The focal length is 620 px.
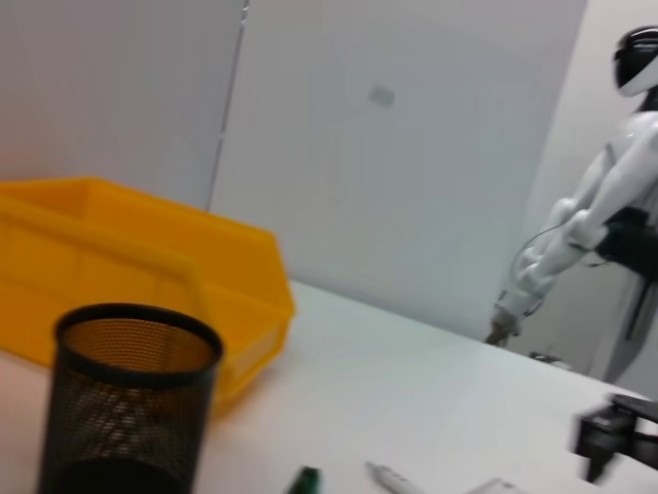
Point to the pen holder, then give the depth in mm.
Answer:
(129,413), 282 mm

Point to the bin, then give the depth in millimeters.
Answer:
[135,268], 411 millimeters

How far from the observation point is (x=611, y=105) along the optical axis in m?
2.345

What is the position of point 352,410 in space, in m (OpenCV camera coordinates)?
(0.025, 0.132, 0.515)

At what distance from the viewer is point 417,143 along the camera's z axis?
2.559 feet

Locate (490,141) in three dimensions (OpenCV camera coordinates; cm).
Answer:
(20.4, -13.1, 76.1)

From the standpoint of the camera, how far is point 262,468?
1.335 ft

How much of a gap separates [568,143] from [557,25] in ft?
5.954

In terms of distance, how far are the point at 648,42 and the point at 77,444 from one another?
203.8cm

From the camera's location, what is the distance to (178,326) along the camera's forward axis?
349 millimetres

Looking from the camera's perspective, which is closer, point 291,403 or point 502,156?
point 291,403

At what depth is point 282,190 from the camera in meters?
0.828

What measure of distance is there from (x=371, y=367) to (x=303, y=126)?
1.129ft

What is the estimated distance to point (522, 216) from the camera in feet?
2.528

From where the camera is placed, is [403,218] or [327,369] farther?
[403,218]

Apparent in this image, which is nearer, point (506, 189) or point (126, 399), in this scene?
point (126, 399)

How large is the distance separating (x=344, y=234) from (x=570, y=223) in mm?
1236

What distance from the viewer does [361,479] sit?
1.389 ft

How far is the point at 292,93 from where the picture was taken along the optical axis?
31.54 inches
